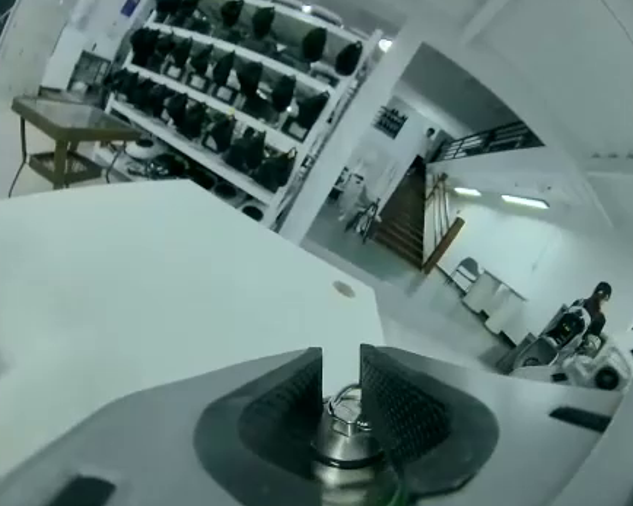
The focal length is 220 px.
Operator: How much farther from the camera is the surface at <521, 218> than the surface at <429, 41>? [metres]
Robot: around 1.73 m
Operator: Which is further into the scene, the surface at <241, 118> or the surface at <193, 331>?
Robot: the surface at <241, 118>
Operator: Compute the depth of the surface at <177, 82> in camera coordinates. [metres]
Robot: around 1.31 m
Operator: Camera distance of the surface at <323, 322>? [metres]
Robot: around 0.37 m
Operator: Tell me the distance from the viewpoint to the surface at <280, 302>. [metres]
Robot: around 0.36 m
